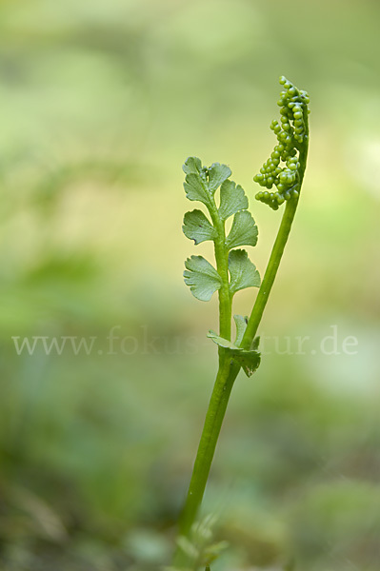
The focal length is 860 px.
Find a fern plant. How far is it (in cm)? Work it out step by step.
Pixel: (235, 275)
Opposite edges: (178, 568), (281, 77)
Apparent size = sqrt((281 - 178)**2 + (568 - 77)**2) = 502 px
Physical size ~ 8.3 cm
Distance from the camera = focal length * physical size / apparent size = 860 * 8.3 / 502 = 14.2 cm
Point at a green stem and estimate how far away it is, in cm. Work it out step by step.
Pixel: (276, 253)
Opposite edges: (246, 348), (307, 116)
Apparent size = sqrt((307 - 246)**2 + (348 - 116)**2) = 240 px
Physical size ~ 3.8 cm
Distance from the camera = focal length * physical size / apparent size = 860 * 3.8 / 240 = 13.6 cm
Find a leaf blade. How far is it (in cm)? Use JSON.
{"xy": [201, 278], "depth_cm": 14.2}
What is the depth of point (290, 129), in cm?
13.4
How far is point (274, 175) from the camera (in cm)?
13.6
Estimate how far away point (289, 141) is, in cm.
13.4
